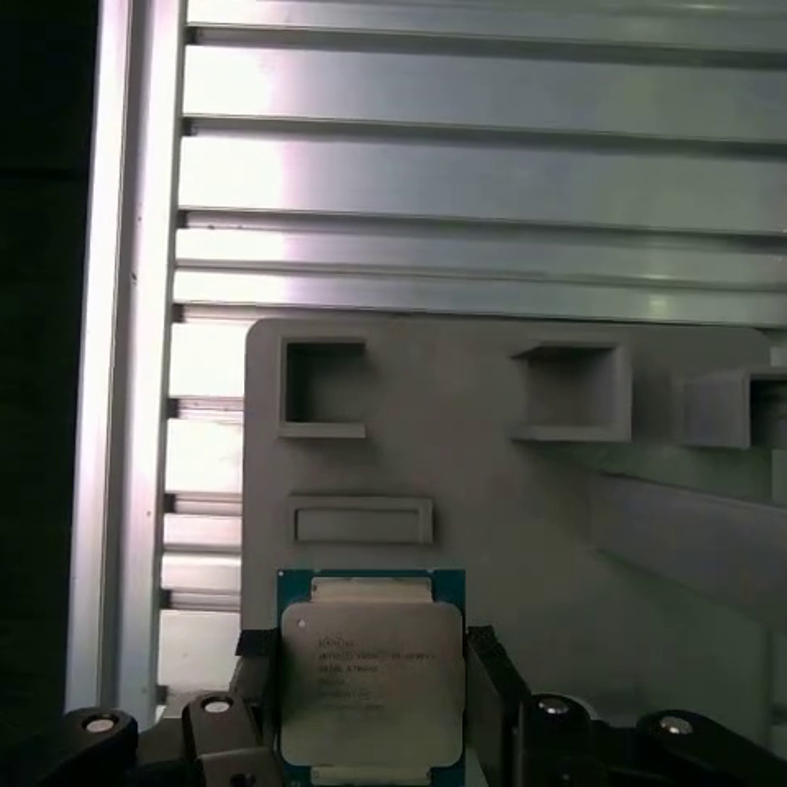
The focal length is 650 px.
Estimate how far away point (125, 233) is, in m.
0.28
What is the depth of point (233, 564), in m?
0.27
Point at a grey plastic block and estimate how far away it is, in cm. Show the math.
Pixel: (766, 405)
Endpoints: (750, 368), (750, 446)
Size in pixels = 446 − 368 = 78 px
Actual size ≈ 2.8 cm
Depth = focal length × actual size ÷ size in pixels = 650 × 2.8 ÷ 78 = 23.3 cm
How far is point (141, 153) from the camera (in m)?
0.28
